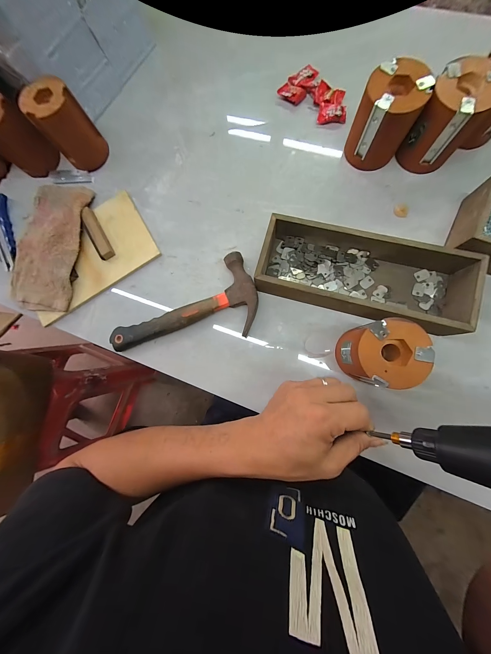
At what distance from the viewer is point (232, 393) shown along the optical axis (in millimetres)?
372

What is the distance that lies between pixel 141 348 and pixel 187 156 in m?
0.349

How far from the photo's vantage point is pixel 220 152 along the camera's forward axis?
42.8 cm

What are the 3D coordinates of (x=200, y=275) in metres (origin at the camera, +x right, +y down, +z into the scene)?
(-0.078, -0.087, 0.409)

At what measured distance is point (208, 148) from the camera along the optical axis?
43.0cm

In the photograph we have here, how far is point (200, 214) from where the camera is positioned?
41.6cm

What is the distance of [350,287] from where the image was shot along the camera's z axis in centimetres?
36.5

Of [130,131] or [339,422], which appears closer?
[339,422]

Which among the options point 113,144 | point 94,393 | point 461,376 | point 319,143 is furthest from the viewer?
point 94,393

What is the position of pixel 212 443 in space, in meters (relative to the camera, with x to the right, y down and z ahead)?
(-0.034, 0.120, 0.245)

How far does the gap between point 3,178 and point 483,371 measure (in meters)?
0.906

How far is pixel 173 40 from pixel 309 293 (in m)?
0.570

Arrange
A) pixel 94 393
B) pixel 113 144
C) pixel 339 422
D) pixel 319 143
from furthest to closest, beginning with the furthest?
pixel 94 393 > pixel 113 144 > pixel 319 143 > pixel 339 422

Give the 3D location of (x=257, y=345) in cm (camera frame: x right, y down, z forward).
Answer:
(1.8, 2.9, 37.6)

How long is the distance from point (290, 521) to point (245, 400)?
17.9 cm

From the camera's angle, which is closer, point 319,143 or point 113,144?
point 319,143

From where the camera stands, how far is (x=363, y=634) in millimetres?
140

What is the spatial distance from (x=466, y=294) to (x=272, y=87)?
479 millimetres

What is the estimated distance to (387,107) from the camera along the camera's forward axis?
301mm

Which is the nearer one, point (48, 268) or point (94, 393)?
point (48, 268)

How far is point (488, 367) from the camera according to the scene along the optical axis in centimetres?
34.4

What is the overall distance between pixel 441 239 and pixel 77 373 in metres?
1.013

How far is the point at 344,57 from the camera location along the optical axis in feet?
1.391
